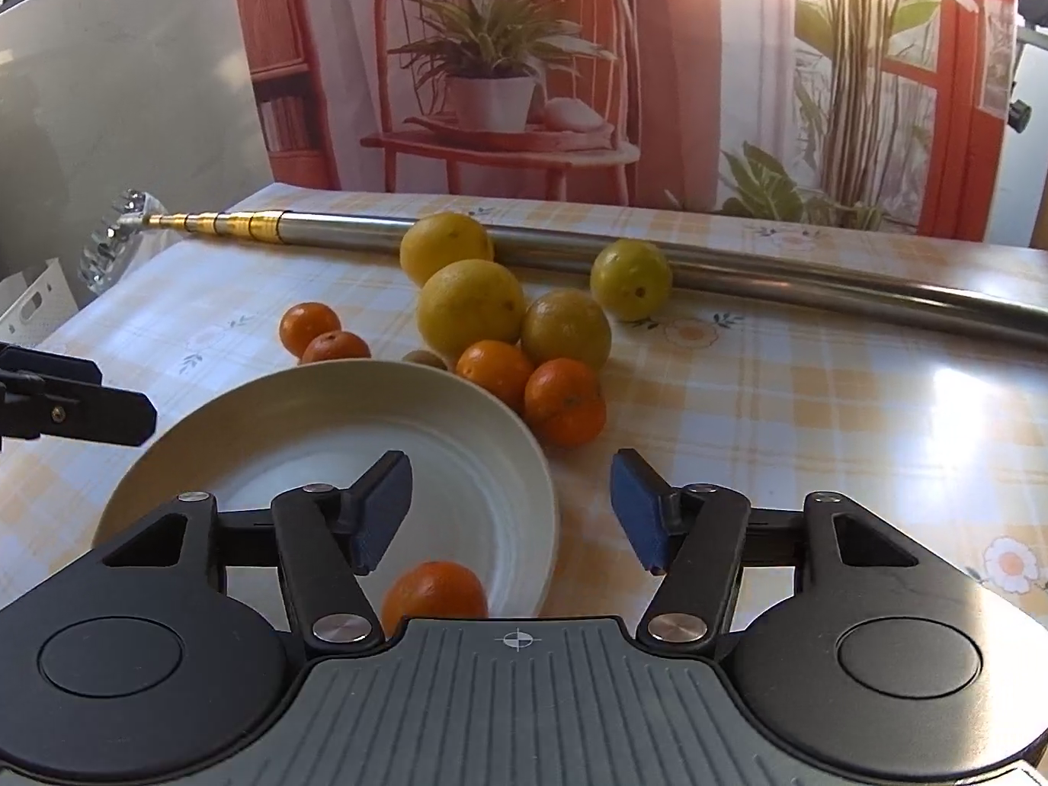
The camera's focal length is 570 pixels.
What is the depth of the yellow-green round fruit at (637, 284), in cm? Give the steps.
Physical span: about 4.6 cm
Opposite edges: (602, 250), (659, 306)
Span in pixels = sqrt((659 - 602)^2 + (306 - 250)^2) = 80 px
Distance from the camera = focal length * physical span / span in pixels = 570 * 4.6 / 80 = 32.8 cm
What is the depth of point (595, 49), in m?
0.687
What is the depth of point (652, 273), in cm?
31.5
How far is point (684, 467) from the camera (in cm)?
23.9
